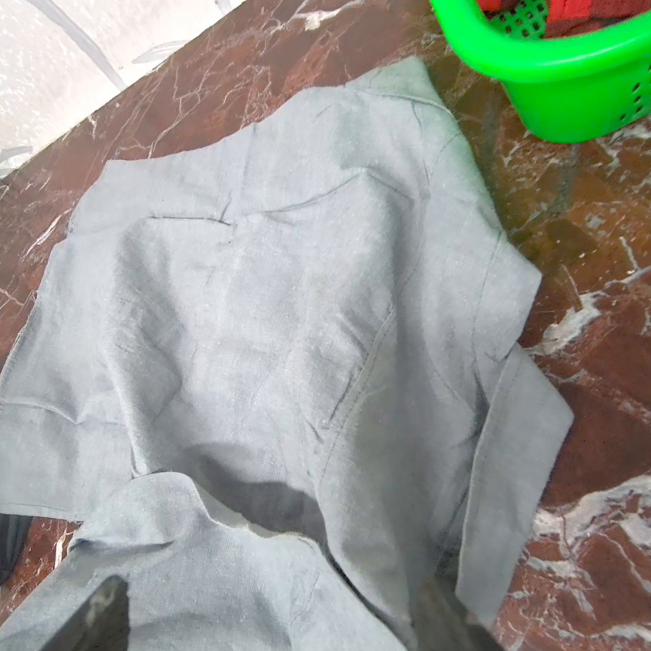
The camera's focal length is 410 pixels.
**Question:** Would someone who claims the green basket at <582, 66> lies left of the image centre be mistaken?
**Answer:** yes

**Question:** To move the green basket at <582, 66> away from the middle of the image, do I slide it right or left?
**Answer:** right

